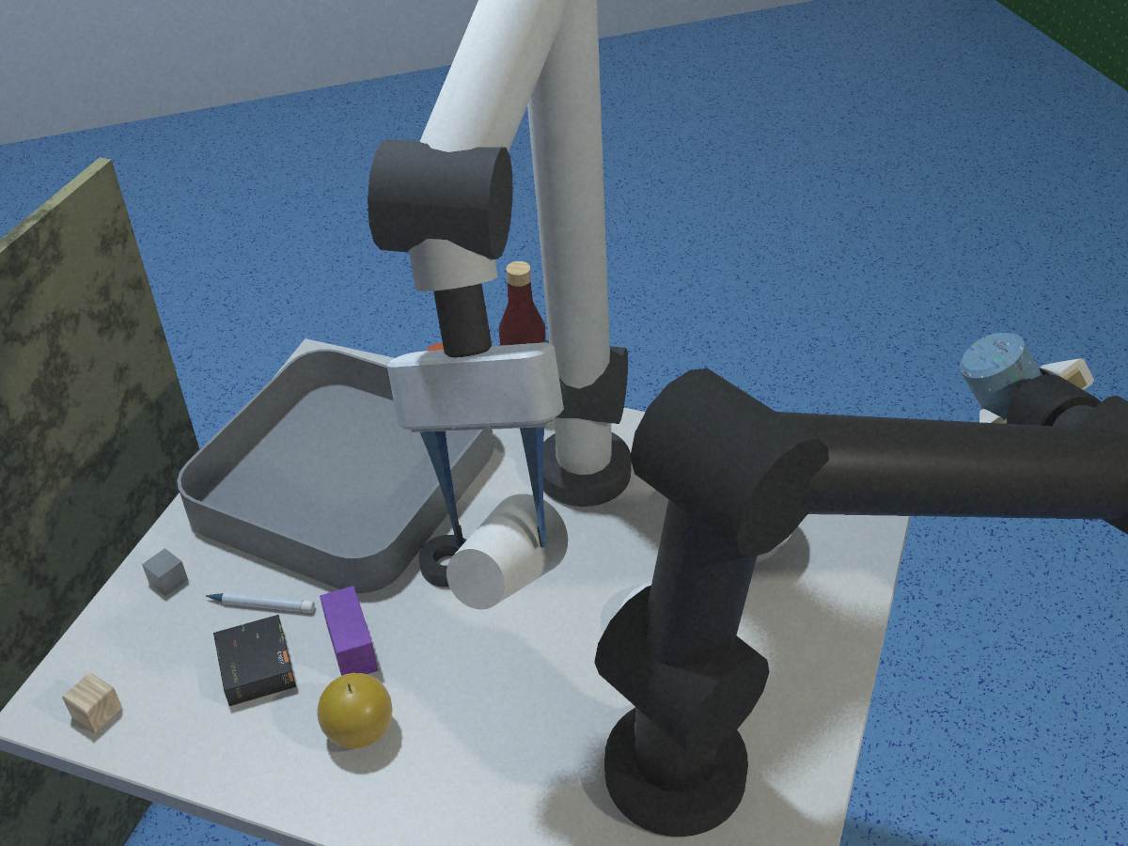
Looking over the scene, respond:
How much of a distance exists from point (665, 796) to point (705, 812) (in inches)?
1.61

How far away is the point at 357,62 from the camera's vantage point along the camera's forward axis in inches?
165.30

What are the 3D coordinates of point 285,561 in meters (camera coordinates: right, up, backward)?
(-0.332, -0.165, -1.499)

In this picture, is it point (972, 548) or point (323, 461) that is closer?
point (323, 461)

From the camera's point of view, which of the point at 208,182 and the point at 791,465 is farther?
the point at 208,182

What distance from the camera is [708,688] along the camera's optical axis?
109.0cm

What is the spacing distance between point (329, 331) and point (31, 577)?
151.8cm

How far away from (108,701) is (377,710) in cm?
30.0

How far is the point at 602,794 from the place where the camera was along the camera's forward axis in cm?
127.0

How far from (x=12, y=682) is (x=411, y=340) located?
1560mm

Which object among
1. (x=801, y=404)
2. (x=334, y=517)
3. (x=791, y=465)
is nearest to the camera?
(x=791, y=465)

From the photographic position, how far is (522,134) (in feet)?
12.937

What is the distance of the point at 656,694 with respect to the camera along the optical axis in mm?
1116

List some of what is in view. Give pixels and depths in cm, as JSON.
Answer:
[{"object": "cup", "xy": [506, 553], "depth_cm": 106.2}, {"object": "marker", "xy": [264, 602], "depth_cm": 145.5}]

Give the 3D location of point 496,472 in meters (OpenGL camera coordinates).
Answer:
(-0.087, -0.064, -1.621)

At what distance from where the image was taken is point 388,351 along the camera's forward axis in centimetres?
315.6

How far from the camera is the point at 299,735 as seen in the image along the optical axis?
1.333 m

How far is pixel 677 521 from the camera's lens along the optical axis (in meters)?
1.038
